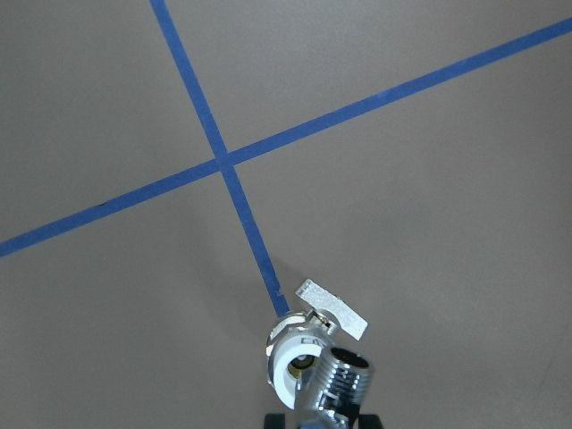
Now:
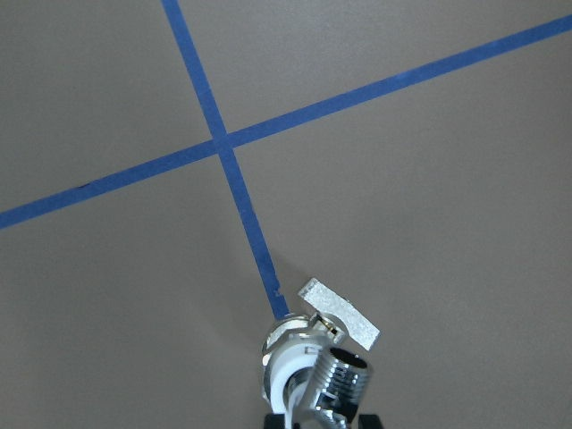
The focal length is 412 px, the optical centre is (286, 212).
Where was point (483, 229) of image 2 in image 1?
[459, 229]
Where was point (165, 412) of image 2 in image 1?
[183, 402]
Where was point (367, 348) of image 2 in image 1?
[358, 338]
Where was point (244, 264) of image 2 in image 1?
[247, 269]
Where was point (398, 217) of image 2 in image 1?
[383, 221]
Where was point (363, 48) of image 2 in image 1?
[346, 71]
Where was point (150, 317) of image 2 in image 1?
[166, 318]
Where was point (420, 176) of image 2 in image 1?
[401, 184]
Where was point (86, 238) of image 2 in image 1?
[106, 250]
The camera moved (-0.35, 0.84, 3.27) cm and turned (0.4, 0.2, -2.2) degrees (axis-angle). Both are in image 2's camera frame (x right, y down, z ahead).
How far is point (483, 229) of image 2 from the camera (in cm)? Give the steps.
Same point in image 1: (459, 229)
Lens distortion: small
With the camera's turn undone = (459, 229) rotated by (-0.4, -0.2, 2.2) degrees = (457, 238)
Parallax in x = 457 - 483 = -26 px
Pixels from centre = 457 - 286 = 171 px
Depth = (focal length * move right - pixels from centre * move ahead) / parallax = (412 * (-0.35) - 171 * 3.27) / (-26) = (-144.2 - 559.17) / (-26) = -703.37 / (-26) = 27.1 cm
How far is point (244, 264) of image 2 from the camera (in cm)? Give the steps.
Same point in image 1: (247, 269)
Lens distortion: small
With the camera's turn undone = (247, 269) rotated by (-0.4, -0.2, 2.2) degrees = (243, 270)
Parallax in y = 270 - 264 = 6 px, too small to triangulate
Depth: about 26.5 cm
